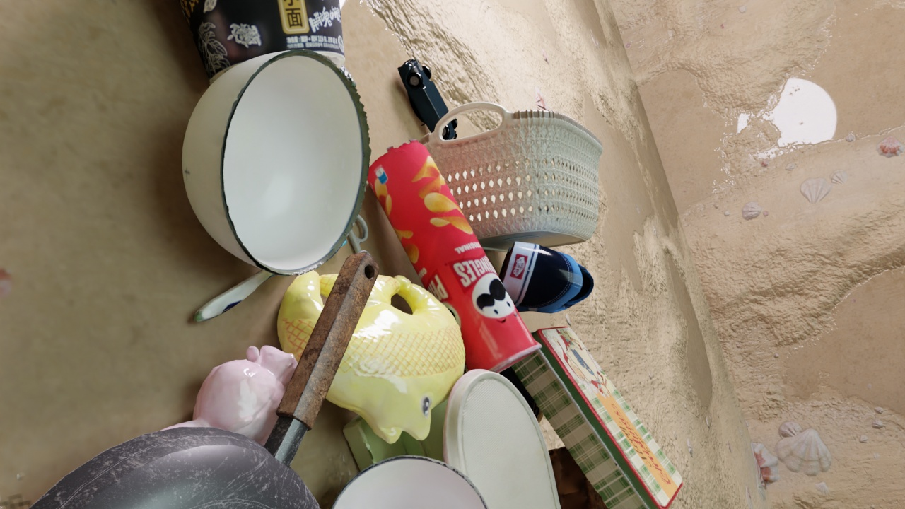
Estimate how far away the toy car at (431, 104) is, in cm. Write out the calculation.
Edges: (406, 60), (449, 139)
Actual span ≈ 11.0 cm
Span in the image = √((449 − 406)² + (139 − 60)²) = 90 px
Focal length ≈ 650 px
Depth = focal length × actual span ÷ span in the image = 650 × 11.0 ÷ 90 = 79.4 cm
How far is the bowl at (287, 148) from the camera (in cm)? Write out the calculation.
Edges: (281, 51), (281, 274)
Actual span ≈ 15.8 cm
Span in the image = 274 − 51 = 223 px
Depth = focal length × actual span ÷ span in the image = 650 × 15.8 ÷ 223 = 46.1 cm
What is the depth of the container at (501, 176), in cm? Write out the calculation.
Edges: (424, 144), (601, 144)
Actual span ≈ 21.4 cm
Span in the image = 601 − 424 = 177 px
Depth = focal length × actual span ÷ span in the image = 650 × 21.4 ÷ 177 = 78.6 cm
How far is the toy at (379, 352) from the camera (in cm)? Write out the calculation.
Edges: (291, 284), (447, 396)
Actual span ≈ 15.4 cm
Span in the image = √((447 − 291)² + (396 − 284)²) = 192 px
Depth = focal length × actual span ÷ span in the image = 650 × 15.4 ÷ 192 = 52.1 cm
